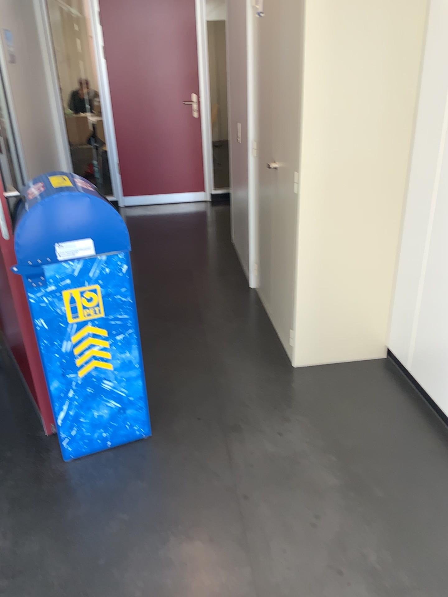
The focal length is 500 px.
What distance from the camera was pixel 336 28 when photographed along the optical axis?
1.94m

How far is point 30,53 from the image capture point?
3914 mm

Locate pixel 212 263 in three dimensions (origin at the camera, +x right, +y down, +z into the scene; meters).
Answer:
(-0.10, -0.26, 3.92)

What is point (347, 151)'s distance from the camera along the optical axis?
7.04ft

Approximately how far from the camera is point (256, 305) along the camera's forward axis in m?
3.24

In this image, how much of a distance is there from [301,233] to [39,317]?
3.90ft

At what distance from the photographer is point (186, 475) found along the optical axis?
1940mm

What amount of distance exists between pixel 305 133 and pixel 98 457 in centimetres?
160

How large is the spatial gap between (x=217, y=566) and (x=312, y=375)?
1.15 meters

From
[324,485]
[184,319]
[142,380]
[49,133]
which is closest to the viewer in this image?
[324,485]

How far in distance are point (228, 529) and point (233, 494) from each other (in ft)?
0.51

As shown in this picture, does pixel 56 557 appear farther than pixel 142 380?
No

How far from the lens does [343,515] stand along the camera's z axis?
5.73ft

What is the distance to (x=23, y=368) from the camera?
224cm

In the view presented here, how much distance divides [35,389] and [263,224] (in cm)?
160

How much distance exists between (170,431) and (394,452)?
0.94m

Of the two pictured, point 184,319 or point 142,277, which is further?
point 142,277

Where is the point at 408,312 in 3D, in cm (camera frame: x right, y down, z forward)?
(86, 7, 232)

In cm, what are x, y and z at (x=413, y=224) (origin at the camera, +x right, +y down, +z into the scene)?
(84, -32, 220)

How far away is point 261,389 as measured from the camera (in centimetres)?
244

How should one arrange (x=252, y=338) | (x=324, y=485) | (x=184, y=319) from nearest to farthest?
(x=324, y=485) → (x=252, y=338) → (x=184, y=319)

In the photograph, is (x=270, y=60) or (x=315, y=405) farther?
(x=270, y=60)

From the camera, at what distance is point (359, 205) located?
2.26m
